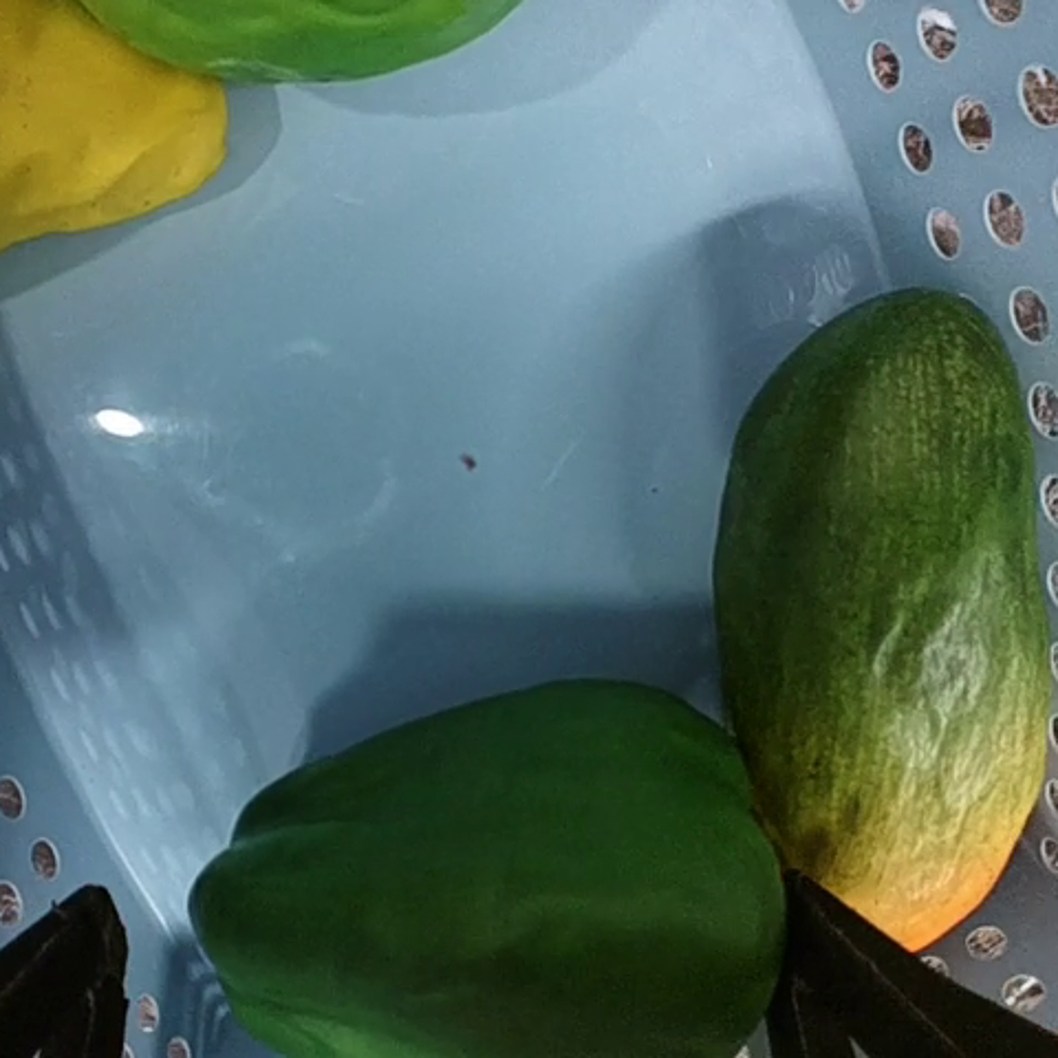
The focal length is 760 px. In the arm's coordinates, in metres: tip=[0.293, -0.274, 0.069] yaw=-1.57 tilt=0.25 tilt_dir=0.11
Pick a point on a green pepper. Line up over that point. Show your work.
Green pepper: pixel (503, 882)
Where the gripper would land: (444, 932)
Gap right in the picture ≈ 0.007 m
Gap up in the picture ≈ 0.015 m
Picture right, in the arm's axes = (cos(yaw), sin(yaw)) = (cos(-1.57), sin(-1.57)) = (0.001, -1.000)
Picture up, in the arm's axes = (-sin(yaw), cos(yaw)) = (1.000, 0.001)
Move = gap right × picture right + gap up × picture up = 0.007 × (0.001, -1.000) + 0.015 × (1.000, 0.001) = (0.015, -0.007) m
Goal = tip + move = (0.293, -0.274) + (0.015, -0.007) = (0.308, -0.281) m
Distance to move = √(0.015² + (-0.007)²) = 0.017 m
Already lined up (within 0.02 m)? 0.017 < 0.02, so yes
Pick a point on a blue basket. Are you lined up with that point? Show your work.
Blue basket: pixel (400, 329)
Where the gripper would land: (444, 932)
Gap right in the picture ≈ -0.007 m
Gap up in the picture ≈ 0.081 m
Picture right, in the arm's axes = (cos(yaw), sin(yaw)) = (cos(-1.57), sin(-1.57)) = (0.001, -1.000)
Picture up, in the arm's axes = (-sin(yaw), cos(yaw)) = (1.000, 0.001)
Move = gap right × picture right + gap up × picture up = -0.007 × (0.001, -1.000) + 0.081 × (1.000, 0.001) = (0.081, 0.007) m
Goal = tip + move = (0.293, -0.274) + (0.081, 0.007) = (0.374, -0.267) m
Distance to move = √(0.081² + 0.007²) = 0.081 m
Lined up (within 0.02 m)? 0.081 ≥ 0.02, so no
